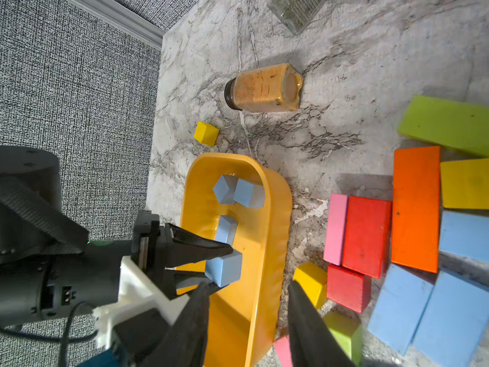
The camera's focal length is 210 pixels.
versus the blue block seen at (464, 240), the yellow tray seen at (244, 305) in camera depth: farther
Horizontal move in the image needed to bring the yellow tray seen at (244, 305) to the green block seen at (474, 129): right.
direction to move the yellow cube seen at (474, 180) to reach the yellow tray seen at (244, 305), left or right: left
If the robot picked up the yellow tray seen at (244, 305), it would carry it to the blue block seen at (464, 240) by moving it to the right in the frame.
